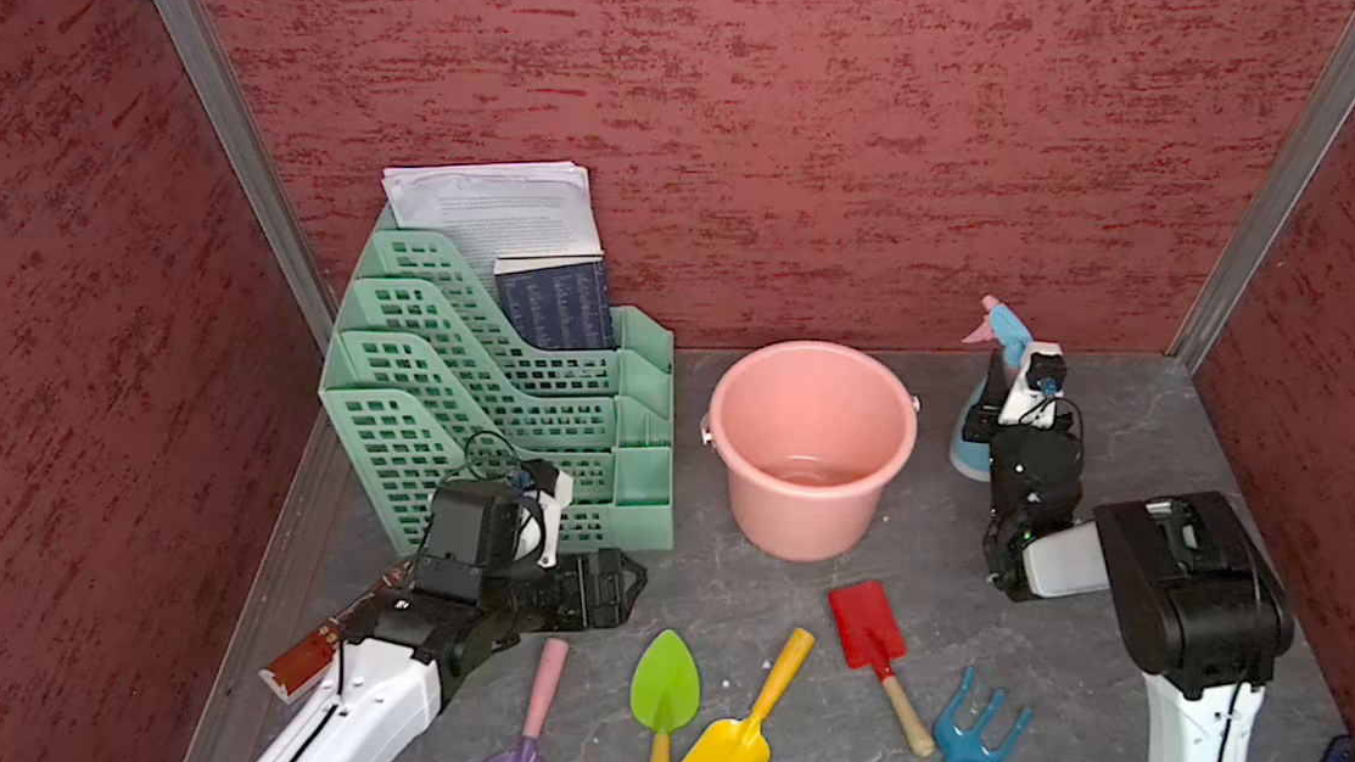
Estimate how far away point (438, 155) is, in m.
1.027
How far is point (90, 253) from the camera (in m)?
0.779
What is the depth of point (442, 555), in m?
0.641
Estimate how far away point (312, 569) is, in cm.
104.1
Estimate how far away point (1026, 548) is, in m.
0.819
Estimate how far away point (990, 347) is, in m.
0.994
